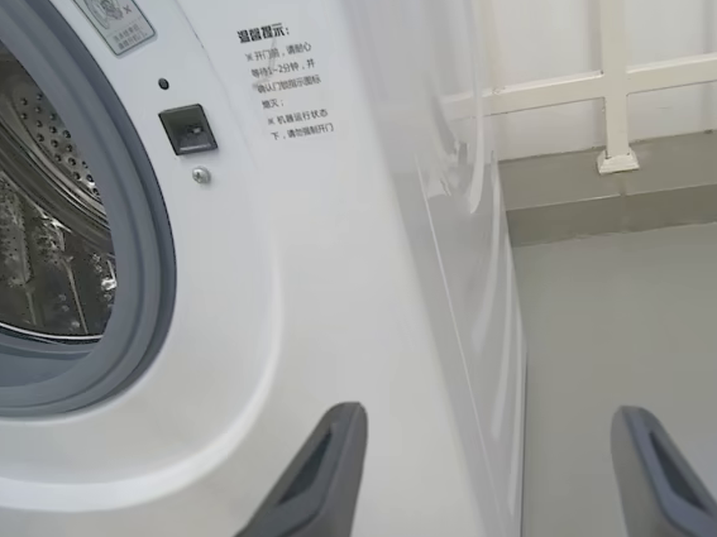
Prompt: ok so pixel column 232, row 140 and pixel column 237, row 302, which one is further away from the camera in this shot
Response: Pixel column 237, row 302 sits farther back.

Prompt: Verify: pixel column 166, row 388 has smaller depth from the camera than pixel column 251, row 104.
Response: No

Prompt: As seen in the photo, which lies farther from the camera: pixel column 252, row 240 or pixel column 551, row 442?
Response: Pixel column 551, row 442 is further away.

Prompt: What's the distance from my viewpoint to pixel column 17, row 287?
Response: Looks like 69.8 cm.

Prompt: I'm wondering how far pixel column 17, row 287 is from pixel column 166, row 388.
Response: It comes to 36.2 cm.

